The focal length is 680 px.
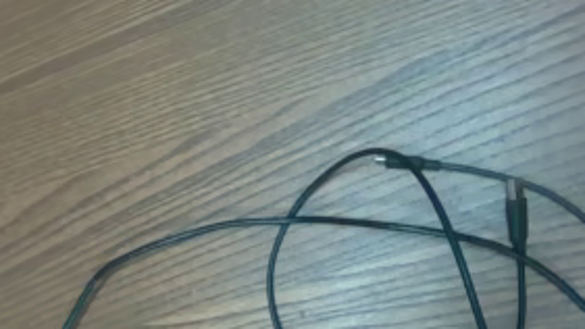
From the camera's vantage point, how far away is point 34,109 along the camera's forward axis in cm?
51.9

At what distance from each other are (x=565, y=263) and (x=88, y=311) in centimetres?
32.9

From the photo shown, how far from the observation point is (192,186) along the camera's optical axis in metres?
0.48

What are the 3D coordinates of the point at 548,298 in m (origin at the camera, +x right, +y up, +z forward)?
(0.157, -0.083, 0.418)

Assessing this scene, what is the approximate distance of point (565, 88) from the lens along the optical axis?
0.43 meters

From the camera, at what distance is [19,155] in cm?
51.7

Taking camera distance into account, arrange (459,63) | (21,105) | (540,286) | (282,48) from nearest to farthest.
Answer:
(540,286) < (459,63) < (282,48) < (21,105)

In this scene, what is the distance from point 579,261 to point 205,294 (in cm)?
24.4

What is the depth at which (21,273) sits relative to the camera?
0.51 metres

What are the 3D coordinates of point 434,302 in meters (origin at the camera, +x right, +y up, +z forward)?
(0.090, -0.089, 0.433)

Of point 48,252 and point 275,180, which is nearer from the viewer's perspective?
point 275,180

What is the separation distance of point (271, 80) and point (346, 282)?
0.15 m

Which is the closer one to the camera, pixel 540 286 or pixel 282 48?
pixel 540 286

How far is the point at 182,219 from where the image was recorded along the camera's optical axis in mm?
479

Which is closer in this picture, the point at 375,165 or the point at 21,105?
the point at 375,165

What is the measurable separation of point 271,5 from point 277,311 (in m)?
0.21

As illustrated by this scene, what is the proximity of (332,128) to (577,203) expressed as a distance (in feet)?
0.53

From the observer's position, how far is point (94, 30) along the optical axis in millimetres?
514

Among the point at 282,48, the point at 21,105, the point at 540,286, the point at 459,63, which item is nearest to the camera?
the point at 540,286

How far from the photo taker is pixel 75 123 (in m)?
0.51

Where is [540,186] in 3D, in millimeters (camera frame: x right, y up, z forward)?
(153, -14, 426)

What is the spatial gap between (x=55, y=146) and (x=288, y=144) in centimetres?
18.4

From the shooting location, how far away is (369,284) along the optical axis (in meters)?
0.44
